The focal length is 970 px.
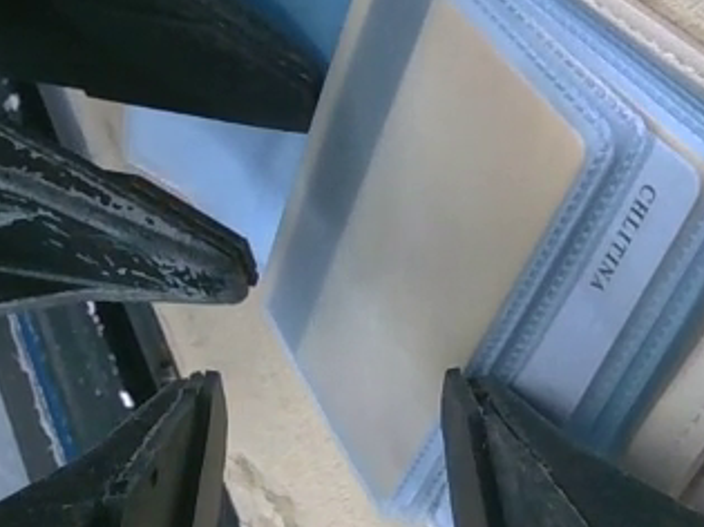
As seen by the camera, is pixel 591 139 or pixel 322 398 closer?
pixel 591 139

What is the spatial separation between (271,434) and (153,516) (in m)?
0.152

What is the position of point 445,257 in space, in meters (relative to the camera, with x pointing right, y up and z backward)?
(0.015, 0.001, -0.153)

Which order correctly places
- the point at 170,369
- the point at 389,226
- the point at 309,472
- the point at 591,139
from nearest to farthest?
1. the point at 591,139
2. the point at 389,226
3. the point at 309,472
4. the point at 170,369

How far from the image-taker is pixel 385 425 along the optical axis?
0.175m

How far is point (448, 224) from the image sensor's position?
150mm

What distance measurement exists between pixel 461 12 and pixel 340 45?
31mm

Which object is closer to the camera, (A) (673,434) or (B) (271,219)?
(A) (673,434)

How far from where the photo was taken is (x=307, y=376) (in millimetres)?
193

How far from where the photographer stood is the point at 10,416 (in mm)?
389

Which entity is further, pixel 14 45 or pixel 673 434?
pixel 14 45

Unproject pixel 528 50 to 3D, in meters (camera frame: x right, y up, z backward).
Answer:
(0.024, 0.029, -0.130)

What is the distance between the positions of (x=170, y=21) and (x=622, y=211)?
0.301 ft

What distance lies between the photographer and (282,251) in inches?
7.64

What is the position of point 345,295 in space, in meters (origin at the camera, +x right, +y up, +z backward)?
(-0.001, -0.006, -0.177)

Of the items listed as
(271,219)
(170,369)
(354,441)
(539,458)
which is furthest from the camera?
(170,369)

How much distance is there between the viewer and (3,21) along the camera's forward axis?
0.191 meters

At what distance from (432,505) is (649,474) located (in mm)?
42

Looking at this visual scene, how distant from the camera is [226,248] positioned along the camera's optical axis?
0.155 metres

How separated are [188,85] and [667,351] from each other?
0.336ft

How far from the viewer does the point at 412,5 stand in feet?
0.475

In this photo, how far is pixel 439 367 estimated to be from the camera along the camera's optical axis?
0.159 m

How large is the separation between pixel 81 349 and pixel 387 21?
8.16 inches
